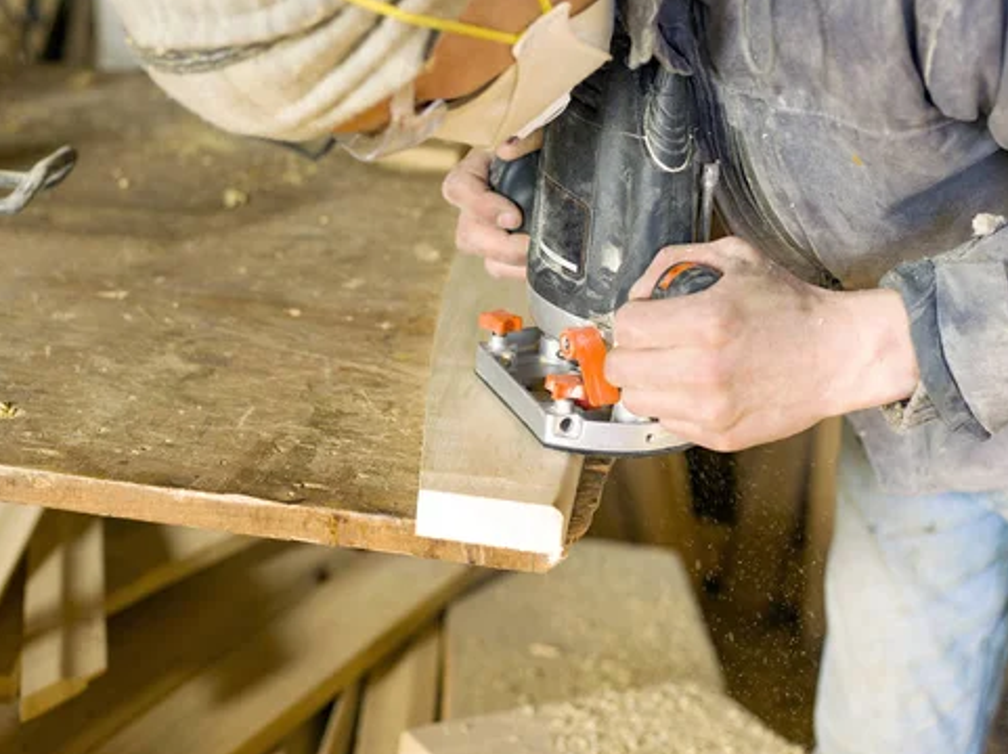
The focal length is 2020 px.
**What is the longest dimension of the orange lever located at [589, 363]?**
around 0.05 m

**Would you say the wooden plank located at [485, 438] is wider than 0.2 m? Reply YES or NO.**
NO

